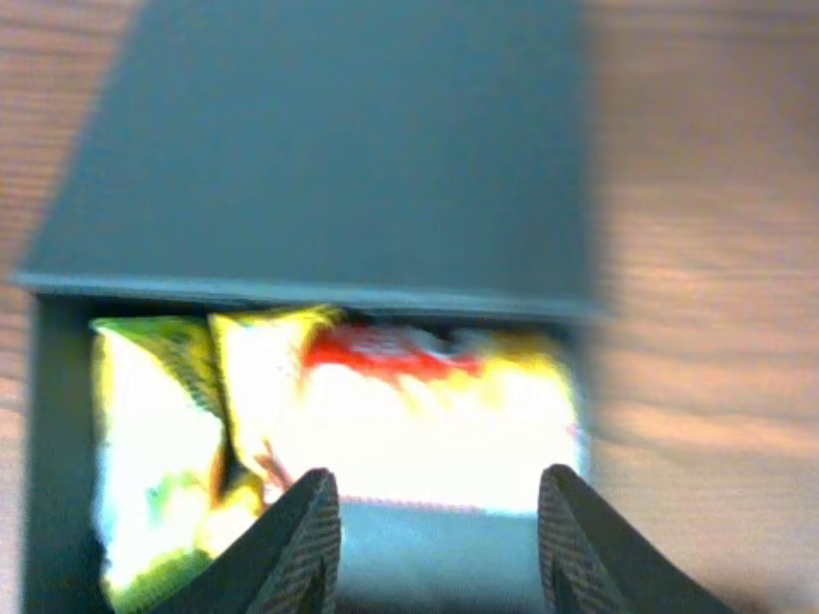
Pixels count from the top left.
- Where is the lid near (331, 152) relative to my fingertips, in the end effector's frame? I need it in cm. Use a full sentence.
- Using the gripper's own axes, the move from the fingertips to the lid near (331, 152) is 3.8 centimeters left, 3.7 centimeters up and 14.1 centimeters forward.
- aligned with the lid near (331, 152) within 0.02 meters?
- no
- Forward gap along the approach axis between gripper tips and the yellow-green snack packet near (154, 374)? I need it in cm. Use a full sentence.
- Counting only the direction the gripper points, the yellow-green snack packet near (154, 374) is ahead of the jaw tips by 11.7 centimeters.
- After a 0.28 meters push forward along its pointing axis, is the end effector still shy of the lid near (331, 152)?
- no
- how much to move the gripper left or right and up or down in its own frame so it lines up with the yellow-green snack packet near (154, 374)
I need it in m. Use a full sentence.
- To line the gripper up with the yellow-green snack packet near (154, 374) in its own frame, it should move 0.112 meters left and 0.046 meters down.
